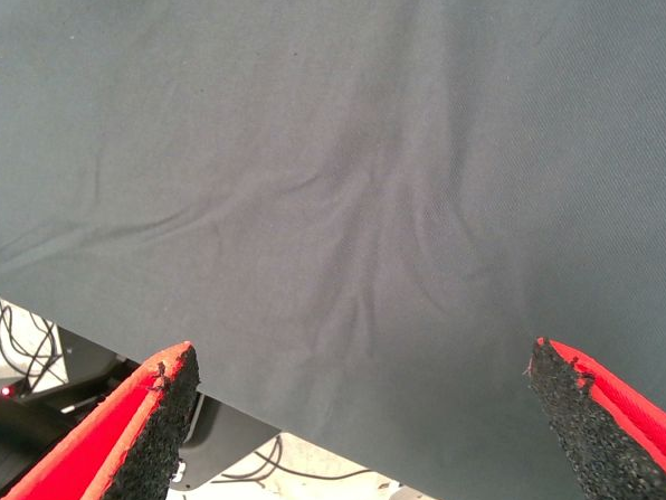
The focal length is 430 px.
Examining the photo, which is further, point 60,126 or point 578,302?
point 60,126

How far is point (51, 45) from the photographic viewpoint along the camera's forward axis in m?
0.225

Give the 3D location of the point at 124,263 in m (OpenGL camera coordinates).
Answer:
(-0.117, -0.008, -0.239)

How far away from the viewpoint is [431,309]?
0.217m

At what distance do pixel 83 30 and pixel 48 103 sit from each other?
4.4cm

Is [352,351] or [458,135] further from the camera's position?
[352,351]

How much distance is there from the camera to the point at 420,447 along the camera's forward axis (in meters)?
0.229

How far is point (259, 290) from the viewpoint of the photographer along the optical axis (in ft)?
0.753

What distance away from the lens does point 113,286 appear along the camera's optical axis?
24.3cm

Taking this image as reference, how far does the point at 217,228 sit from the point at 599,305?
0.192 meters

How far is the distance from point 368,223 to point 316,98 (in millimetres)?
65

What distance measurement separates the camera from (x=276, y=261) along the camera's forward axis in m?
0.225

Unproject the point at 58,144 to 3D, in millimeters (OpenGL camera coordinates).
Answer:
(-152, 58, -234)

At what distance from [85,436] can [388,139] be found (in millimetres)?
176

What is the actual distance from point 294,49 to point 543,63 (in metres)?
0.113

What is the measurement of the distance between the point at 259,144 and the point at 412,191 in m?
0.079

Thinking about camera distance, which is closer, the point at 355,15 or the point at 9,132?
the point at 355,15

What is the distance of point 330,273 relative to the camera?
22.2 centimetres

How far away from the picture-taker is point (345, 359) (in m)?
0.228

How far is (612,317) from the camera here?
20.3 cm

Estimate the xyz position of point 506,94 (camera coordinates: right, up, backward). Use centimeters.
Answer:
(7.8, 7.0, -19.4)
